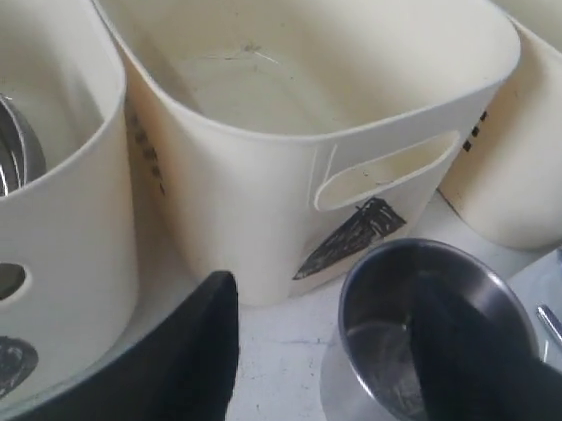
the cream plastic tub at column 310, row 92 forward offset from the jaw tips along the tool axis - 30.6 cm
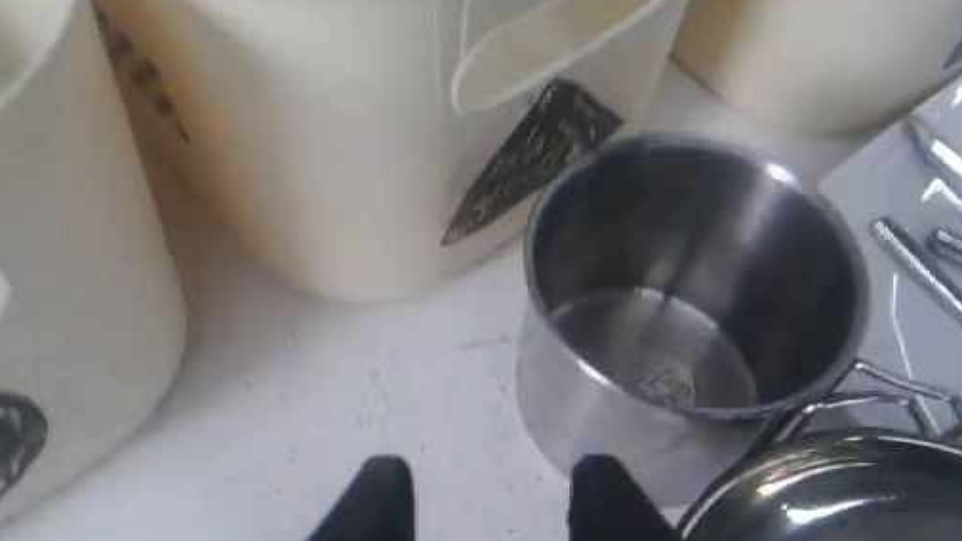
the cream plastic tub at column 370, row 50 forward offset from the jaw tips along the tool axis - 9.5 cm
